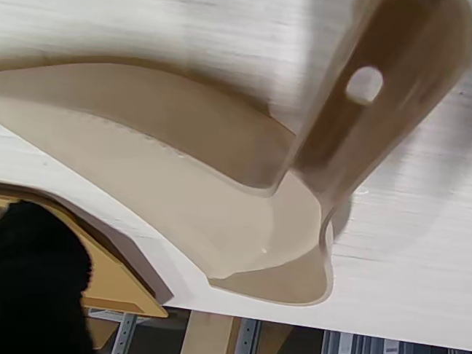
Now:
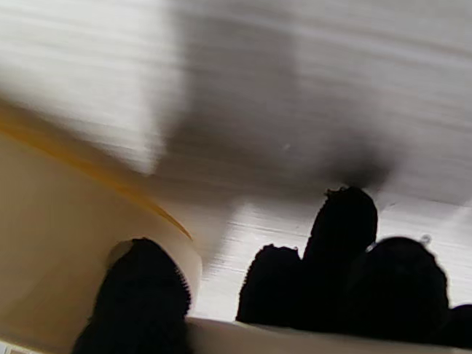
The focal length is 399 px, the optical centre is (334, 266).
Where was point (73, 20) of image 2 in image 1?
out of view
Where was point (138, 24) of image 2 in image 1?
out of view
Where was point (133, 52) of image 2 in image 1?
out of view
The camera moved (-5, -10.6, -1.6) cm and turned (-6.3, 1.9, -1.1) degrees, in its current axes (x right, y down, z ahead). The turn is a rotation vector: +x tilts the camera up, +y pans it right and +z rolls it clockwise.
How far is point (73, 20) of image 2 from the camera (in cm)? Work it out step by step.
Match in image 1: out of view, so can't triangulate
Depth by eye: about 6.8 cm
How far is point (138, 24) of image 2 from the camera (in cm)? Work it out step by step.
Match in image 1: out of view, so can't triangulate
Depth by eye: about 6.7 cm
